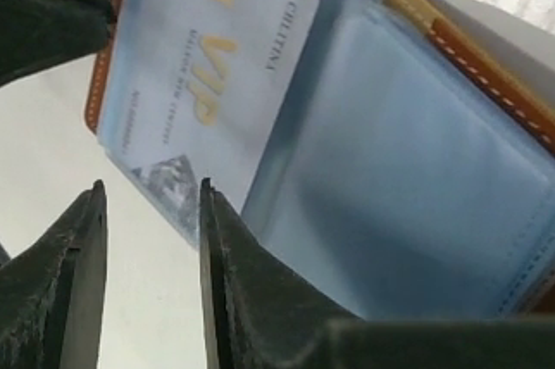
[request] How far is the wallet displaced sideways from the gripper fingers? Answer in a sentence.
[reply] The off-center distance of the wallet from the gripper centerline is 28 millimeters right.
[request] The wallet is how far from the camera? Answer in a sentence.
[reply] The estimated depth of the wallet from the camera is 156 millimeters.
